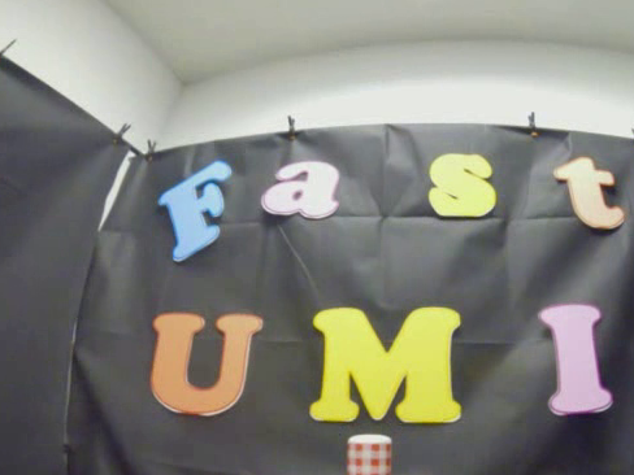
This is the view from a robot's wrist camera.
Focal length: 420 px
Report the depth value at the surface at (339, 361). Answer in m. 0.922 m
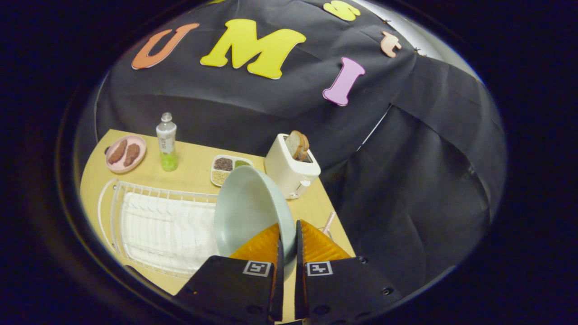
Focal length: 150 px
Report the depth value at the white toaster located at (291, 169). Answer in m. 0.446 m
